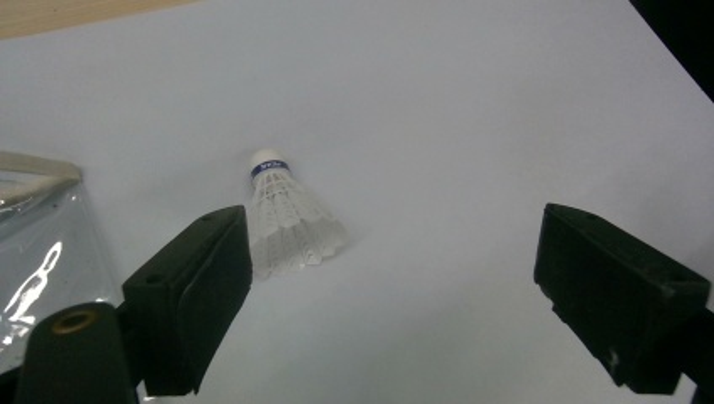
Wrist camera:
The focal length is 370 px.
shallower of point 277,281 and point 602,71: Point 277,281
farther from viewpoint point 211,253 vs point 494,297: Point 494,297
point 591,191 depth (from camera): 12.6 inches
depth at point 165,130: 9.8 inches
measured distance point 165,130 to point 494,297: 10.3 inches
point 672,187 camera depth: 13.5 inches
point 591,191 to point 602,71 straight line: 5.6 inches
